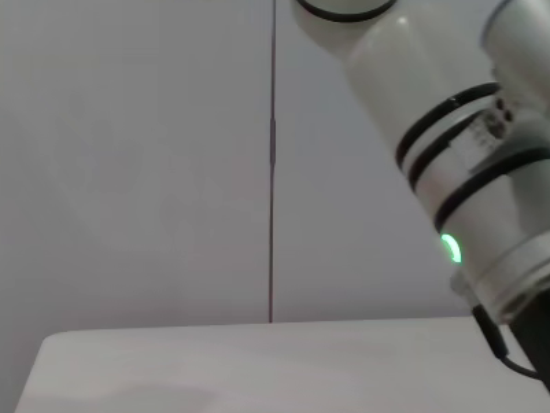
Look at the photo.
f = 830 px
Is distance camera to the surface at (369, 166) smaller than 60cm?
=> No.
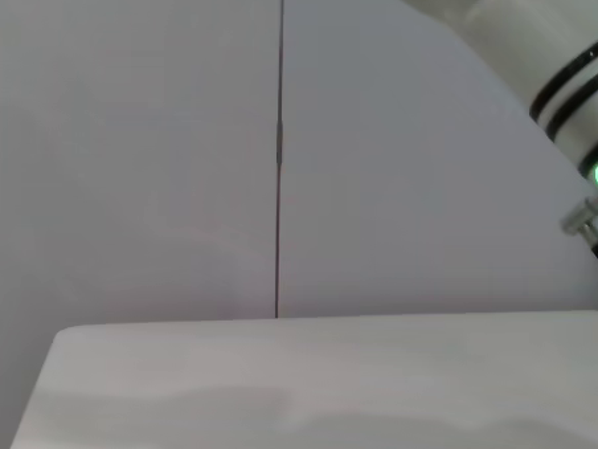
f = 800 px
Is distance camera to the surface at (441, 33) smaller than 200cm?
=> Yes.
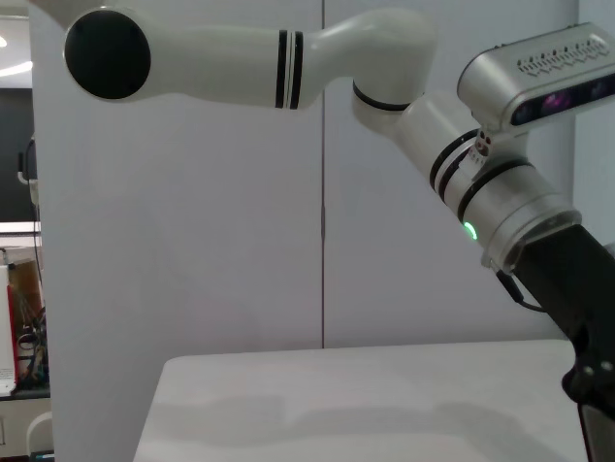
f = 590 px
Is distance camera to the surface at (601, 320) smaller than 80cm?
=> Yes.
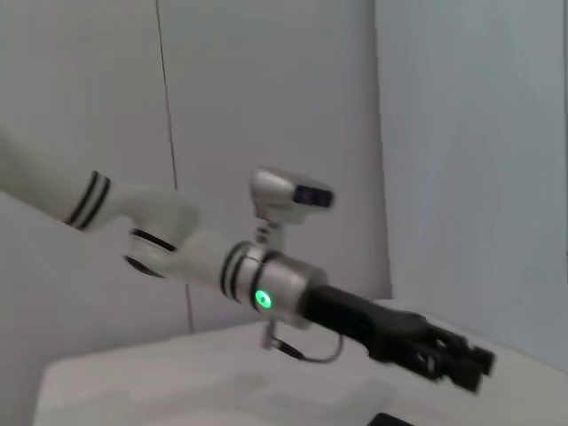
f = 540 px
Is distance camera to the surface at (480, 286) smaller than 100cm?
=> Yes.
